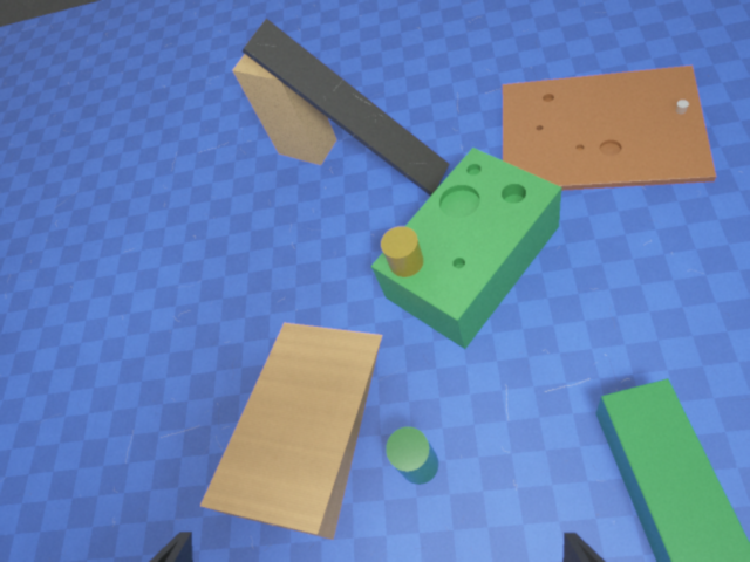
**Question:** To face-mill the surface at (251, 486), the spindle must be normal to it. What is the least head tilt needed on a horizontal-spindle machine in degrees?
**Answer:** 77 degrees

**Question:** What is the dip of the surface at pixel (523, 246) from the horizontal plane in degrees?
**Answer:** 89 degrees

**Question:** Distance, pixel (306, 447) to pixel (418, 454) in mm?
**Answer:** 108 millimeters

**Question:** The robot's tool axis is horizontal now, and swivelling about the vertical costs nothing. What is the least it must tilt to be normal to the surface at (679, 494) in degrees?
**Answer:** 90 degrees

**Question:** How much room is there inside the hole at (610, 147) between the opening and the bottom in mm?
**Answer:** 6 millimeters

